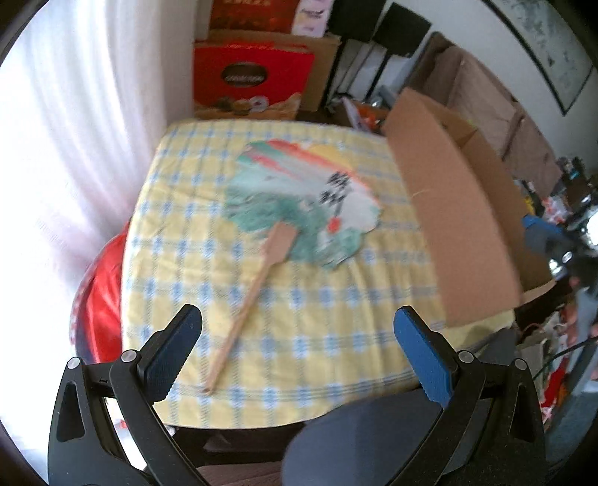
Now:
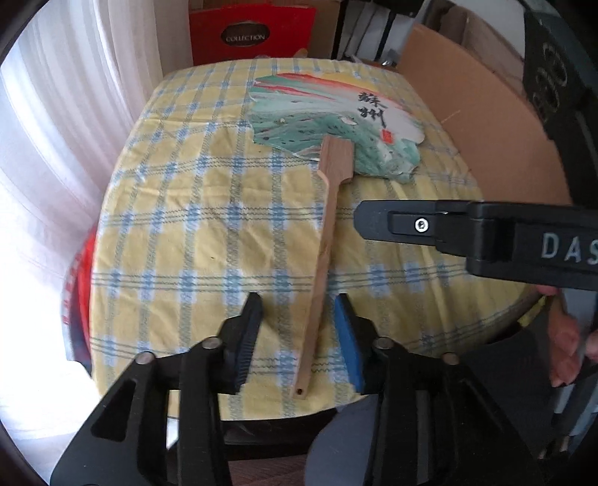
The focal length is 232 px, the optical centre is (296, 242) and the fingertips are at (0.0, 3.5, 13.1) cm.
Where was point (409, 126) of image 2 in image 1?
[364, 214]
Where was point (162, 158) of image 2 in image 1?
[175, 233]
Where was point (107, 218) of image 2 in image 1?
[132, 281]
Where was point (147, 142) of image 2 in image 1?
[159, 212]
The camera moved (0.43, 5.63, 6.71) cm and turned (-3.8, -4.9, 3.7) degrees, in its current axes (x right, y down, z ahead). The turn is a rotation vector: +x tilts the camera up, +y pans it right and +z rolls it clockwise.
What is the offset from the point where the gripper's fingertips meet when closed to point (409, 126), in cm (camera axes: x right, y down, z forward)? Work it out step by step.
In image 1: (364, 214)
Lens distortion: too large to triangulate
Depth ≈ 21.7 cm
Right of the camera ≈ 12.8 cm
Down from the camera ≈ -13.2 cm
From the fingertips = (right, down, depth) - fingertips = (12.8, -13.2, 21.7) - (0.0, 3.5, 13.1) = (12.8, -16.7, 8.6) cm
Between the fingers? no
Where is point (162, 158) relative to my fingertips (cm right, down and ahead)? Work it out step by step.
In image 1: (175, 233)
Lens distortion: too large to triangulate
Depth ≈ 16.8 cm
Right of the camera ≈ -11.7 cm
Down from the camera ≈ -7.3 cm
From the fingertips = (right, down, depth) - fingertips = (-11.7, -7.3, 16.8) - (0.0, 3.5, 13.1) = (-11.7, -10.8, 3.7) cm
Between the fingers? no
